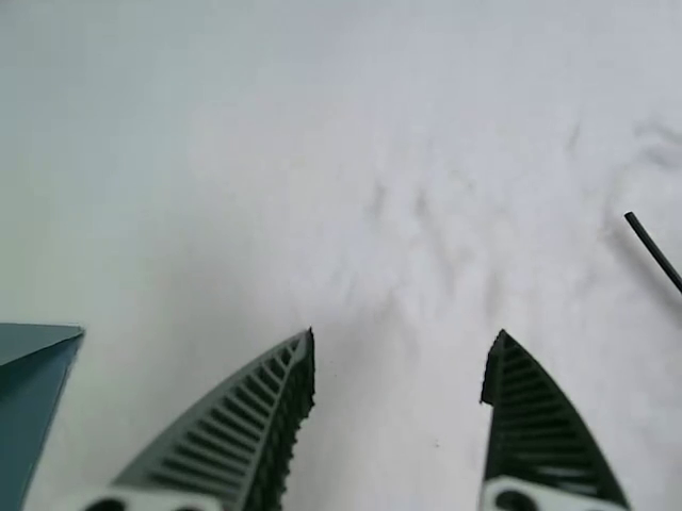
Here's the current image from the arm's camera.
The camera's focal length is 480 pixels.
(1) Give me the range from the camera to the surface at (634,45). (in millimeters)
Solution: The surface at (634,45) sits about 240 mm away.
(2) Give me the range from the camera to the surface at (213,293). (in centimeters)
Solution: Somewhere near 22.6 cm.
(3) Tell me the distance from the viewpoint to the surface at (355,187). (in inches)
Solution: 9.3 in or so.
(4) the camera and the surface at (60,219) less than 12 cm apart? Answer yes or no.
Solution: no
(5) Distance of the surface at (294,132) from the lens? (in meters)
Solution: Close to 0.261 m.
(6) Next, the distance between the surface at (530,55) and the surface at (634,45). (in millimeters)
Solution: About 50 mm.
